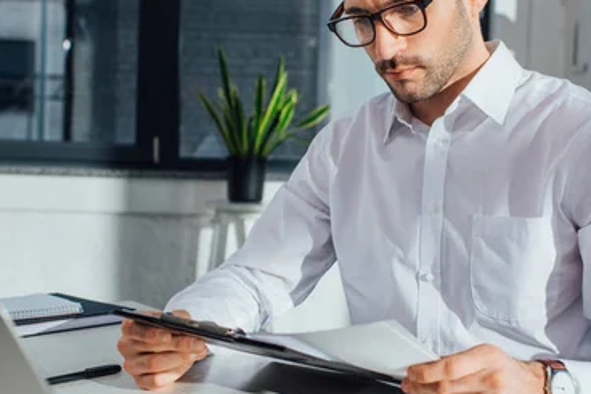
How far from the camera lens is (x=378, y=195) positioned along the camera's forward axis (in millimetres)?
1672

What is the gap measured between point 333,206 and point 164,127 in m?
2.13

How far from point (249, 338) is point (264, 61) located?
291 centimetres

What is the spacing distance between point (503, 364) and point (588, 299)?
402 millimetres

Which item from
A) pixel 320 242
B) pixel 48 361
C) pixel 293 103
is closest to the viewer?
pixel 48 361

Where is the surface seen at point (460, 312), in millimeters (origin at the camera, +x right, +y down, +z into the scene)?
(263, 185, 1542)

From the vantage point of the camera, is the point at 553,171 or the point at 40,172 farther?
the point at 40,172

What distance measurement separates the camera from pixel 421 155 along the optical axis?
5.40 feet

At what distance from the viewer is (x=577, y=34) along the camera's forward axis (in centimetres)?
373

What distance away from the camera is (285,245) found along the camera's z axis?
176cm

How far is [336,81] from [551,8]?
0.89 meters

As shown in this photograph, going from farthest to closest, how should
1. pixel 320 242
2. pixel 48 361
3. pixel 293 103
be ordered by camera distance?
pixel 293 103 → pixel 320 242 → pixel 48 361

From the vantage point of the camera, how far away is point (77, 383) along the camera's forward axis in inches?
47.6

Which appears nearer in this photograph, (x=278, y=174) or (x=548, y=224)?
(x=548, y=224)

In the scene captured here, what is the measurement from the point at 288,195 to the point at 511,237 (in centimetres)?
47

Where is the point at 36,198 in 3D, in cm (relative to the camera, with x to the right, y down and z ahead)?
(-95, 1, 354)

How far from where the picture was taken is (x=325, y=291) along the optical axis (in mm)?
3670

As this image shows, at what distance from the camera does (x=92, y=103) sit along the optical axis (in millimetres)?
3776

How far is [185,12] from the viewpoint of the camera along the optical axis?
3806 mm

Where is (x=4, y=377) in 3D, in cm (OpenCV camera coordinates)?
(-20, 13, 68)

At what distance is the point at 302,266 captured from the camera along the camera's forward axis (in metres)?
1.77

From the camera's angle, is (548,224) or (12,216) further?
(12,216)

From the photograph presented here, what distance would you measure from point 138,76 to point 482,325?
251 centimetres
